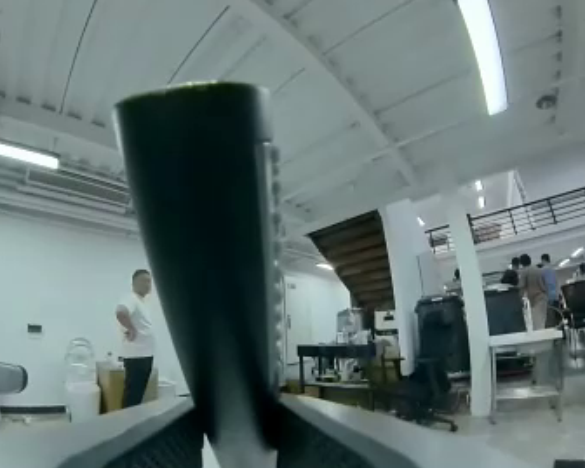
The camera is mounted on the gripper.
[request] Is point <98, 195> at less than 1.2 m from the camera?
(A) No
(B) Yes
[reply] A
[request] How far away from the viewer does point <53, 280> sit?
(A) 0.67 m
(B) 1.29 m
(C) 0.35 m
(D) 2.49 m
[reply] D
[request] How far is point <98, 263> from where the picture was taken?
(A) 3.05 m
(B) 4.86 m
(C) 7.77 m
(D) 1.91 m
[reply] A
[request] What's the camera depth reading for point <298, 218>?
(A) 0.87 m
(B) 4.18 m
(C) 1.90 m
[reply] B
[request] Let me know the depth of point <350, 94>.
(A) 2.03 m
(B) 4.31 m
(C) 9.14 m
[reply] A
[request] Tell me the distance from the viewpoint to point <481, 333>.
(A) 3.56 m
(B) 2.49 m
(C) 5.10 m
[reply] B
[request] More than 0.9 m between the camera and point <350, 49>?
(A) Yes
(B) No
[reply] A
